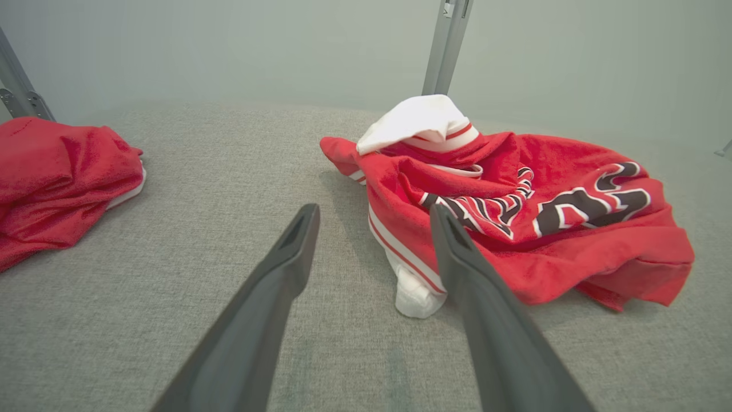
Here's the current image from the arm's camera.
Depth estimate for the garment at (544, 217), please. Measure in inches. No need to be exact. Don't use digits. Six inches
Depth estimate for the red cloth at (56, 183), please. Measure in inches. No need to be exact. Don't use digits. Six inches
Depth estimate for point (338, 101), please. Measure in inches. No need to be exact. Don't use digits. Twenty-eight inches
Depth estimate for point (403, 114), please. Measure in inches. No need to be exact. Don't use digits. Seven inches
Depth estimate for point (536, 116), please. Measure in inches. No need to be exact. Don't use digits. Twenty-nine inches
